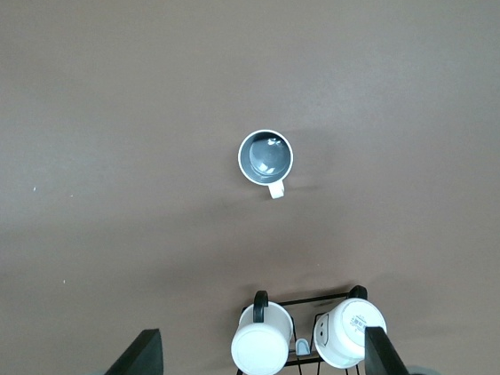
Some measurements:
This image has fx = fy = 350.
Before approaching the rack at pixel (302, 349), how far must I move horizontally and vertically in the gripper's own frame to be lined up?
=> Go 39 millimetres right and 200 millimetres down.
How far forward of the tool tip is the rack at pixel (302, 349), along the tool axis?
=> Around 345 millimetres to go.
